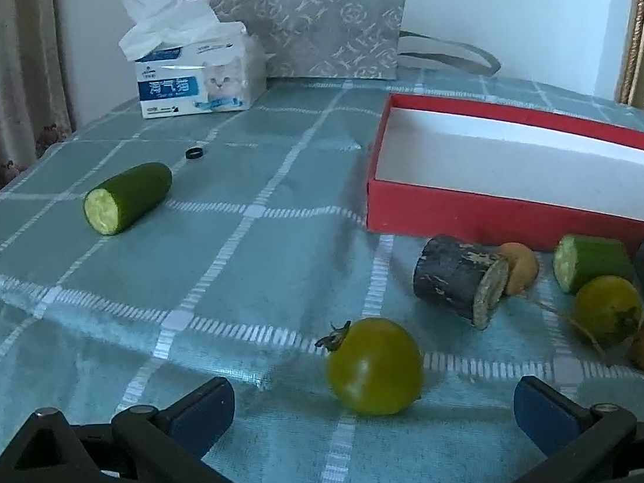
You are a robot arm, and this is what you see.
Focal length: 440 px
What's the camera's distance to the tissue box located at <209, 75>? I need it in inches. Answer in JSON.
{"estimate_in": 16.0}
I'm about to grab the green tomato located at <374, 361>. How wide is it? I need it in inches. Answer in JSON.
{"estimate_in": 1.4}
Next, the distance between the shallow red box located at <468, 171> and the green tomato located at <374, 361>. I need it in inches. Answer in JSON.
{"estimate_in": 9.0}
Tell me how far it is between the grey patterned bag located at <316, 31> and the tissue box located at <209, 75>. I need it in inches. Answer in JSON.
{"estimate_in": 6.8}
